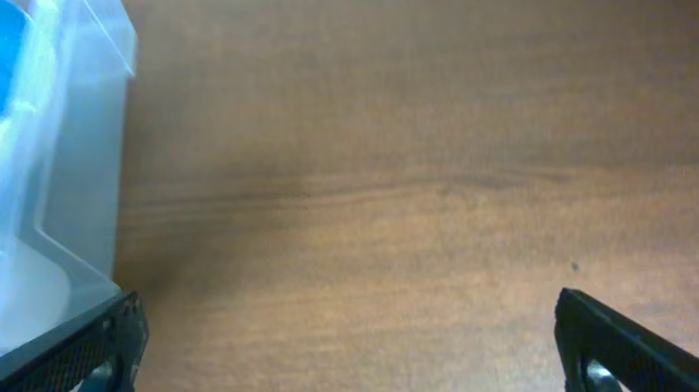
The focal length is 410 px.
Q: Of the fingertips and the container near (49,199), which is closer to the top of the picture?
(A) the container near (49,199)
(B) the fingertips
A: A
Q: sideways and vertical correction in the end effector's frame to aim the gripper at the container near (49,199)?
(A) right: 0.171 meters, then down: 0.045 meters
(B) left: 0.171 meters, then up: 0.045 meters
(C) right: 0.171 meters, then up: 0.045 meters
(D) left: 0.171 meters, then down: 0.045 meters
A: D
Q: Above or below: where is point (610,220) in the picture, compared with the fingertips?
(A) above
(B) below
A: A
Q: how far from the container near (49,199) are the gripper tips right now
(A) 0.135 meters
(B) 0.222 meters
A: B
